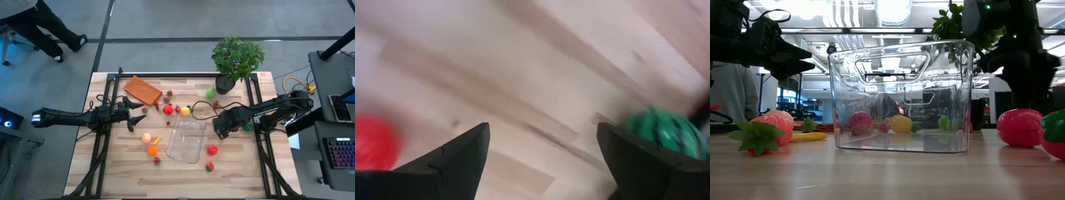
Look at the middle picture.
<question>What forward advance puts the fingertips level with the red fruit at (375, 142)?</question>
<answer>Estimated 12 millimeters.</answer>
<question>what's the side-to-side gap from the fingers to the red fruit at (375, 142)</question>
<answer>122 millimeters to the left, roughly.</answer>
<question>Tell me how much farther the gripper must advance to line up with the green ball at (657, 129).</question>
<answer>Around 34 millimeters forward.</answer>
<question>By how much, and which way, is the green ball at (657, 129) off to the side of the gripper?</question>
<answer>94 millimeters to the right.</answer>
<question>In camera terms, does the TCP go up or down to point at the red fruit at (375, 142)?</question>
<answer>Down, in the camera frame.</answer>
